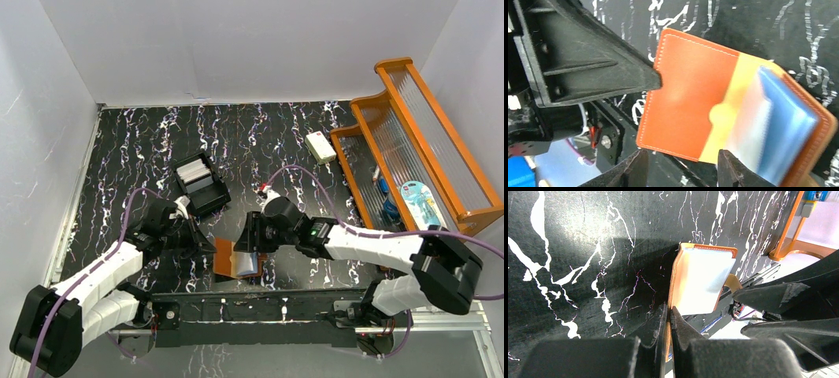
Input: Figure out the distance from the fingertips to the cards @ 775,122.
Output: Roughly 2.5in
